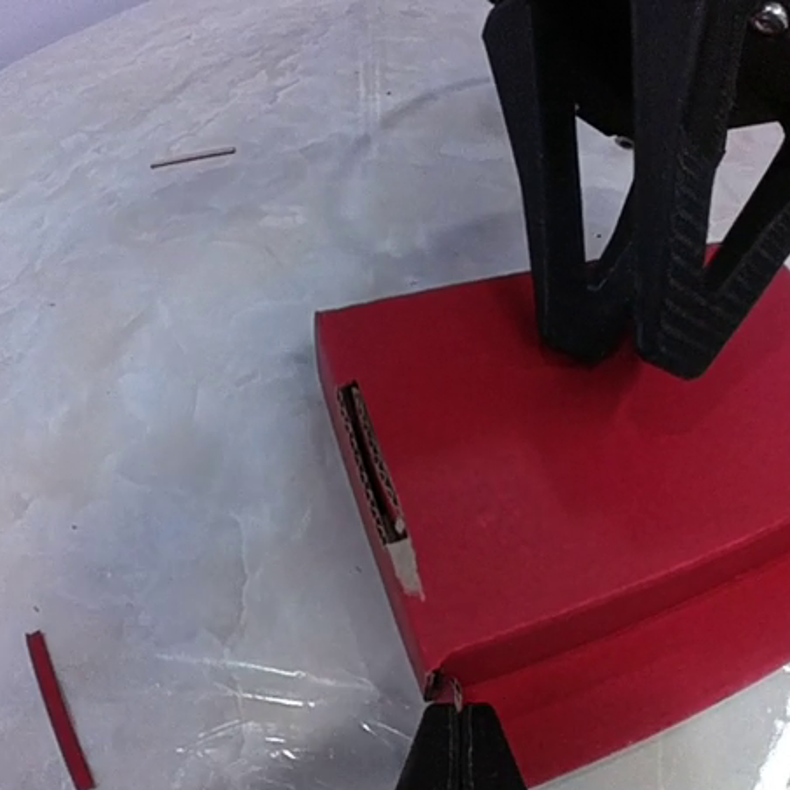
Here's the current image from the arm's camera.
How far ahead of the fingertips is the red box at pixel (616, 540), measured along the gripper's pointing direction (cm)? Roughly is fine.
2
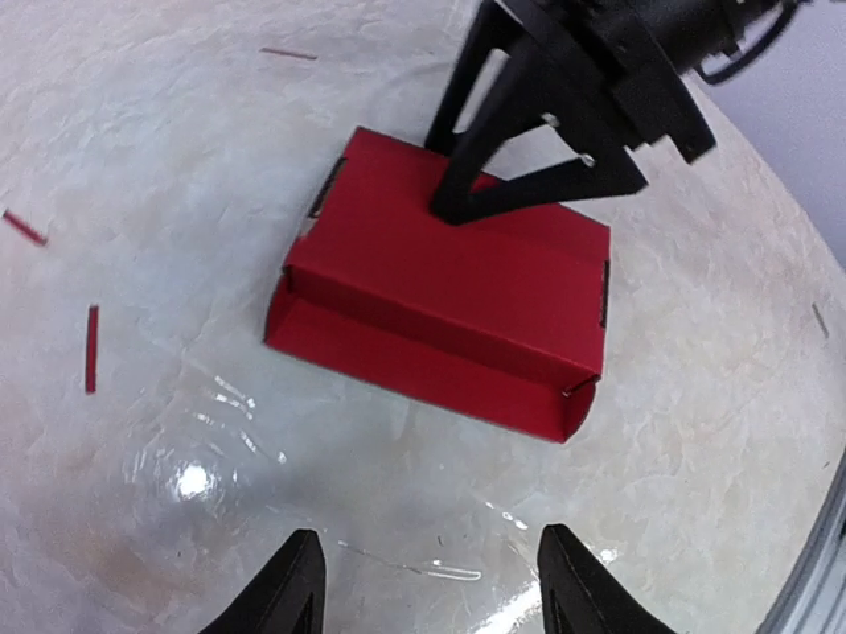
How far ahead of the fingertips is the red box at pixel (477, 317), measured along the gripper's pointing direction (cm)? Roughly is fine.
9
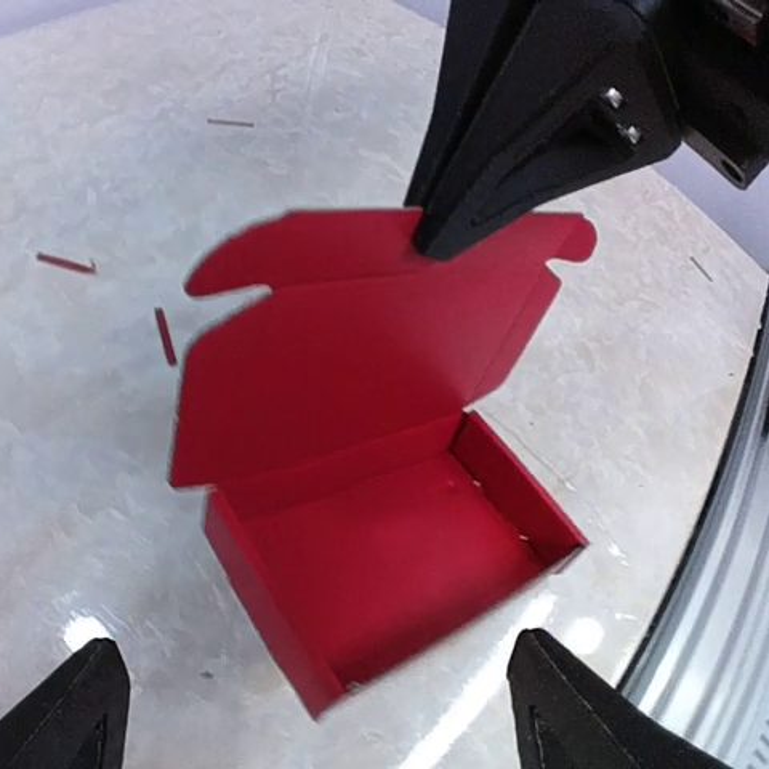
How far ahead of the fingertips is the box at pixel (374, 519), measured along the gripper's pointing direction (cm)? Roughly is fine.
11
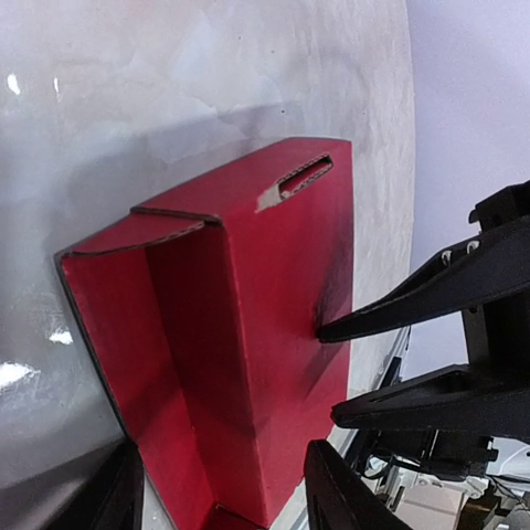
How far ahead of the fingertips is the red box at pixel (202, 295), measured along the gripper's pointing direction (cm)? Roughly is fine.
1
